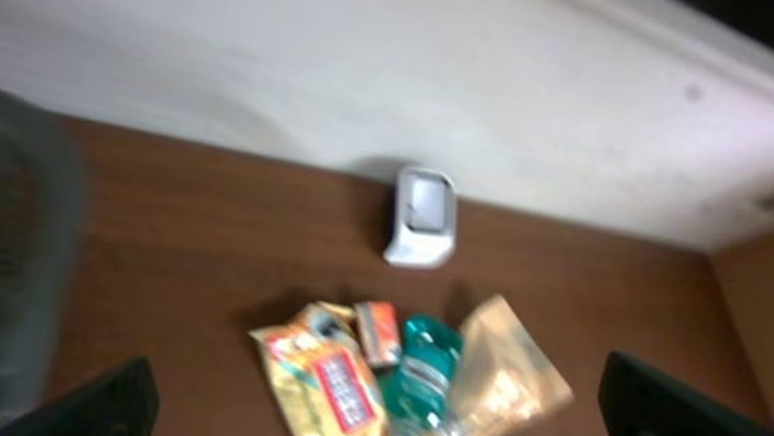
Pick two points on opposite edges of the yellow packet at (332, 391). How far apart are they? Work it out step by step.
Physical span ≈ 10.5 cm
Edge pixels: (283, 410), (371, 377)
Apparent span = √((371 - 283)² + (410 - 377)²) = 94 px
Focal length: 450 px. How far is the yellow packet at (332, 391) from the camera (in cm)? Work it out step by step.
Distance from the camera = focal length · physical span / apparent span = 450 · 10.5 / 94 = 50.3 cm
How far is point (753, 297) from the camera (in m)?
0.980
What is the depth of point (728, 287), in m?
1.025
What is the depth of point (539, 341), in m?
0.721
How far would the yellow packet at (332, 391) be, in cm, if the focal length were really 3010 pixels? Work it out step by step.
Distance from the camera = focal length · physical span / apparent span = 3010 · 10.5 / 94 = 336.2 cm
